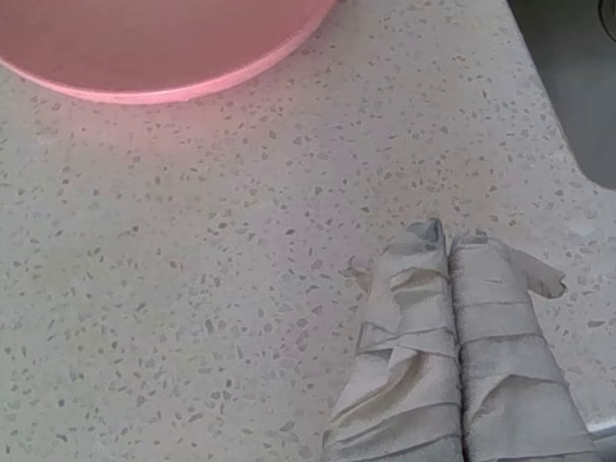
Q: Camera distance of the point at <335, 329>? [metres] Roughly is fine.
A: 0.28
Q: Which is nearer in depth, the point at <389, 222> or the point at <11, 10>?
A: point at <389, 222>
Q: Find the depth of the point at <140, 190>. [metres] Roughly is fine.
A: 0.31
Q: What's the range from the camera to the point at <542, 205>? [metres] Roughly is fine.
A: 0.30
